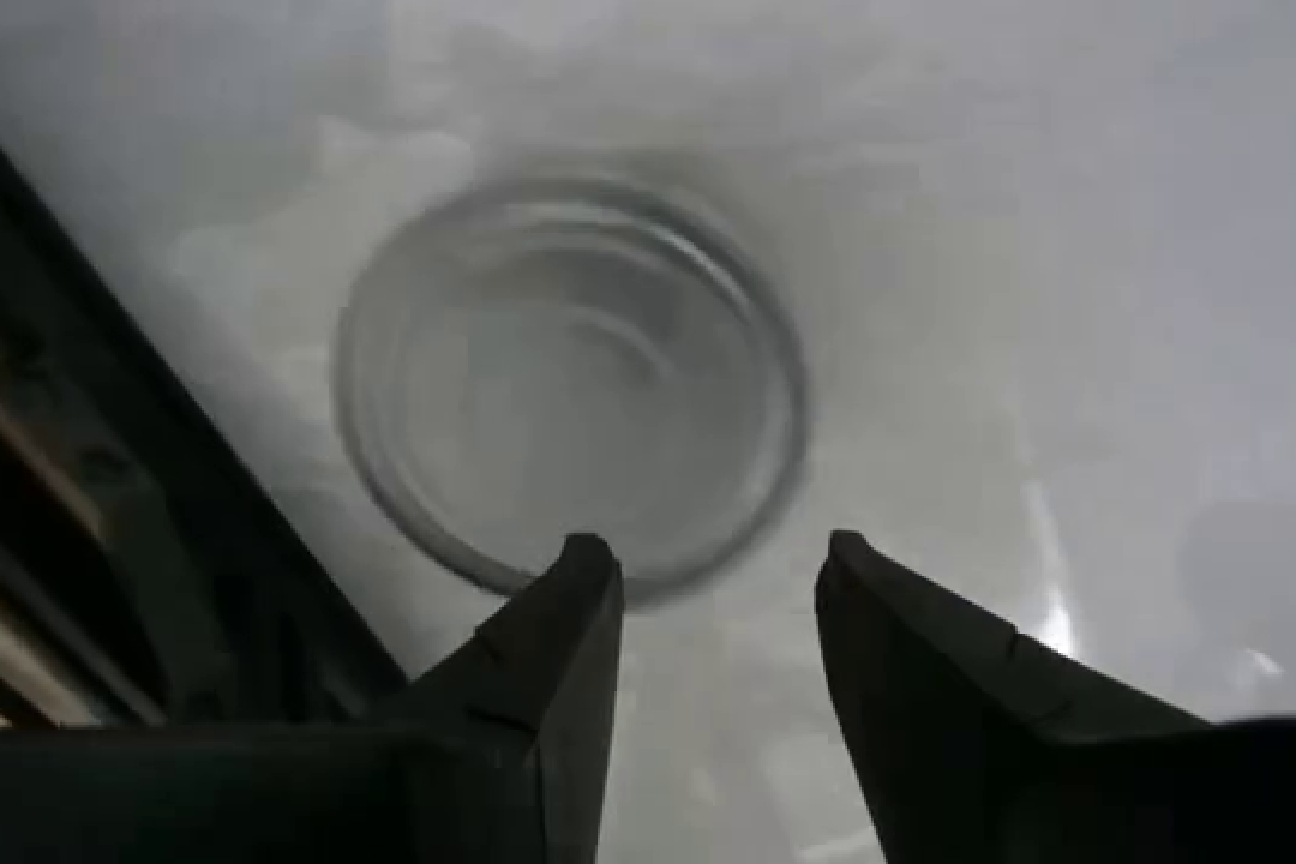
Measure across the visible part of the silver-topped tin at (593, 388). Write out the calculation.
Physical size ~ 11.8 cm
Opposite edges: (335, 367), (807, 407)
Apparent size = sqrt((807 - 335)**2 + (407 - 367)**2) = 474 px
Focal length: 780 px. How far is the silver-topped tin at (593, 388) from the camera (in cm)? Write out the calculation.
Distance = focal length * physical size / apparent size = 780 * 11.8 / 474 = 19.4 cm
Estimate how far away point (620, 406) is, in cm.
19.5
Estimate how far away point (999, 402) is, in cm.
18.8
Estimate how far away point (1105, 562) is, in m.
0.209
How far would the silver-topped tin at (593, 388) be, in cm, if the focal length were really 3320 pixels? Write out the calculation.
Distance = focal length * physical size / apparent size = 3320 * 11.8 / 474 = 82.6 cm
